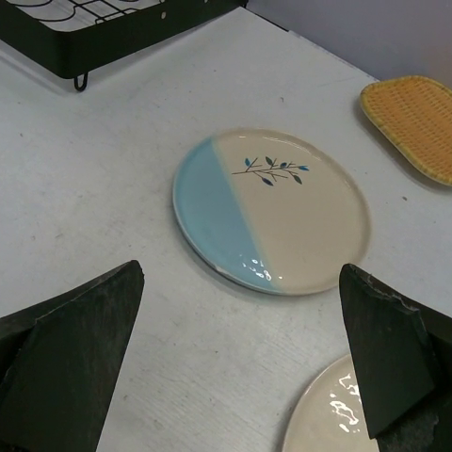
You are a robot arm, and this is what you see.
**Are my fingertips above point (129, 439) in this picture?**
yes

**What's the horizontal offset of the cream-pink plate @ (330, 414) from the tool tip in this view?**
6.3 centimeters to the right

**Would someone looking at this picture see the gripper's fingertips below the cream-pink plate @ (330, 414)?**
no

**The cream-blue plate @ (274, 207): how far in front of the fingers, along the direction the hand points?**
17.5 centimeters

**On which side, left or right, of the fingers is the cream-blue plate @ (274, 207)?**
right

